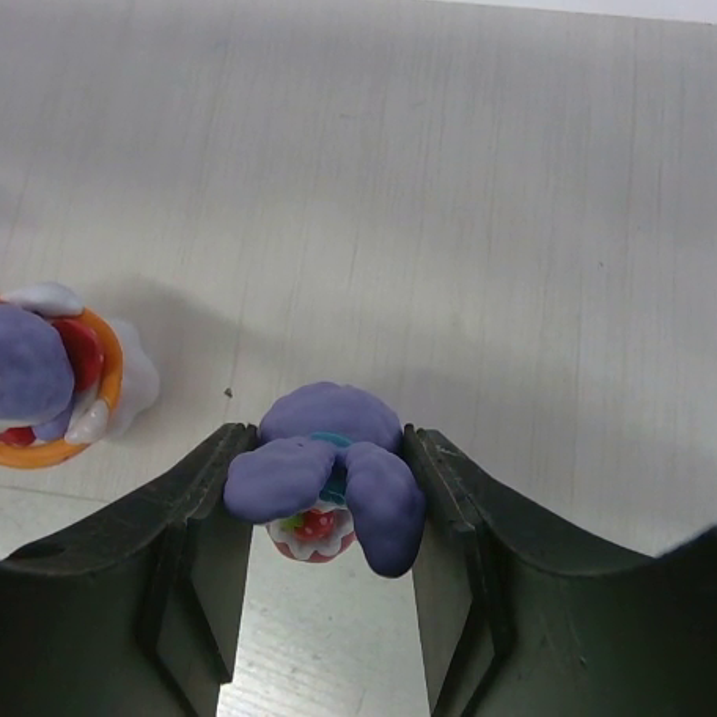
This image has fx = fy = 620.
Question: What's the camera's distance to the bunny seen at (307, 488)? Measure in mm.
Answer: 106

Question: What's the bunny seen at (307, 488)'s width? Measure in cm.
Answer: 3.3

